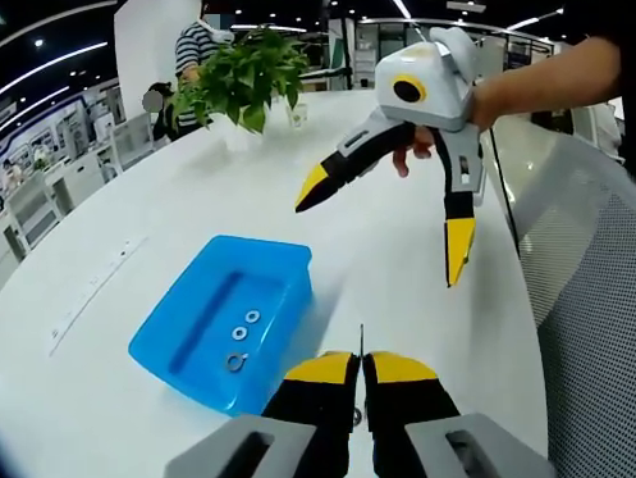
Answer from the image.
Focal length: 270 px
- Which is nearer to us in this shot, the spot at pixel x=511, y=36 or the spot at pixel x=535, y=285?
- the spot at pixel x=535, y=285
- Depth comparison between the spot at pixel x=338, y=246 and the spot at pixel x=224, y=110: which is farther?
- the spot at pixel x=224, y=110
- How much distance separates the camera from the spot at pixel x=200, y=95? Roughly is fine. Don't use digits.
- twenty-three inches
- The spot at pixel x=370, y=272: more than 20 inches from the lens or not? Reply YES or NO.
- NO
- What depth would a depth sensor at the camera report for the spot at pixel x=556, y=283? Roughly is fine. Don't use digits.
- nine inches
